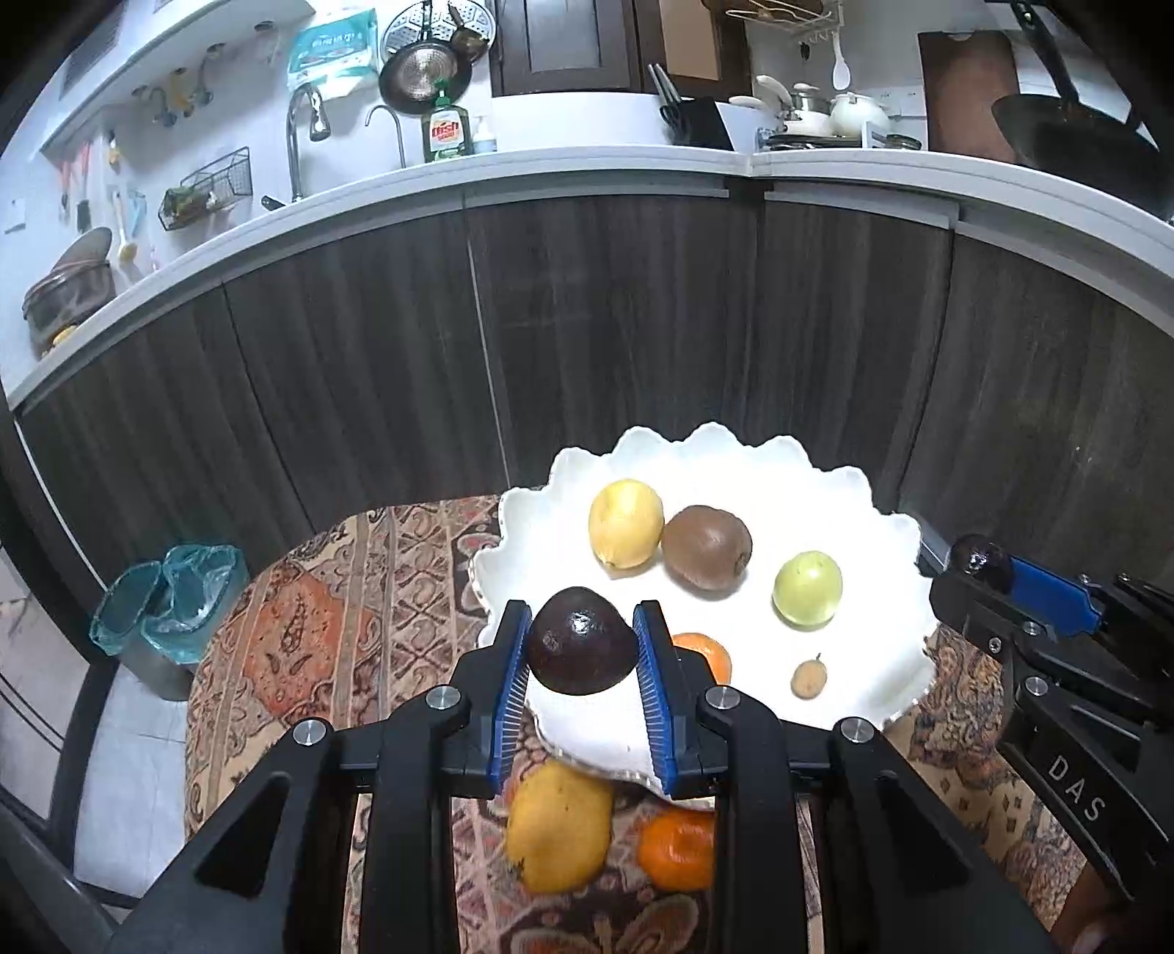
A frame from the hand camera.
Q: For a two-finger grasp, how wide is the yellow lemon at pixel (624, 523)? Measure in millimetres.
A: 52
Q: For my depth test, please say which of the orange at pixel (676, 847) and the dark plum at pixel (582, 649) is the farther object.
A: orange
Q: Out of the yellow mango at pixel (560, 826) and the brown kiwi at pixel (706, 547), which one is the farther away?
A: brown kiwi
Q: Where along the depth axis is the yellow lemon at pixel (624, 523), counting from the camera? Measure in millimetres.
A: 296
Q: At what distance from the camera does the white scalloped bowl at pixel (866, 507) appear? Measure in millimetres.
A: 277
